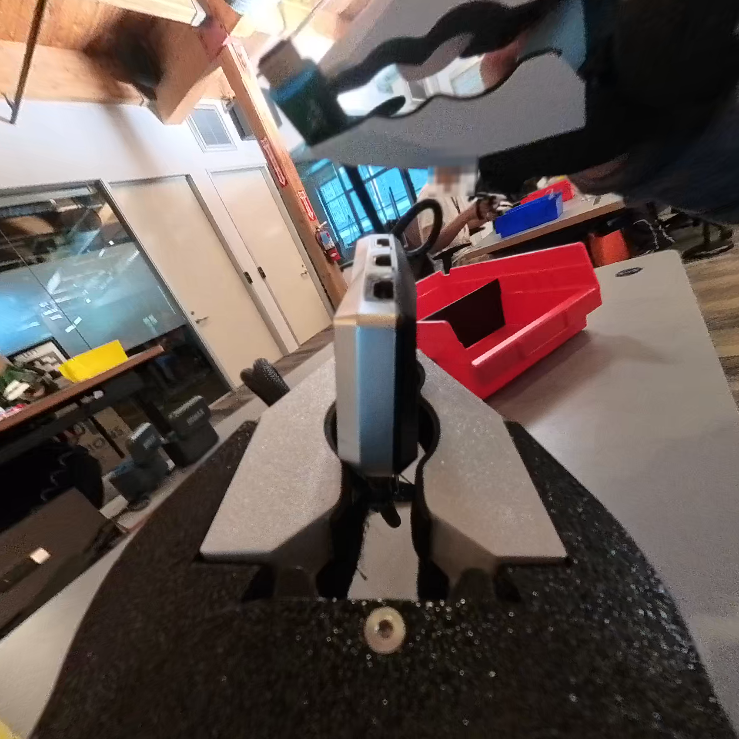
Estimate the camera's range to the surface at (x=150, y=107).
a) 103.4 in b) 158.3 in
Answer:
b
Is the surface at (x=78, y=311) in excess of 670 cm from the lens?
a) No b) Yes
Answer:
a
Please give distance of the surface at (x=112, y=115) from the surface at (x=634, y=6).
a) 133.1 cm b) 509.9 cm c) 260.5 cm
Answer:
b
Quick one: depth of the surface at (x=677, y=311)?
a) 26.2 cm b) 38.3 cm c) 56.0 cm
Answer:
b
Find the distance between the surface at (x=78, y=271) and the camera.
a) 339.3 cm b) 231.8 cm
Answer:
a
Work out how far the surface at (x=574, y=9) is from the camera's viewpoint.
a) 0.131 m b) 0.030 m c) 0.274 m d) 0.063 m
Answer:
a
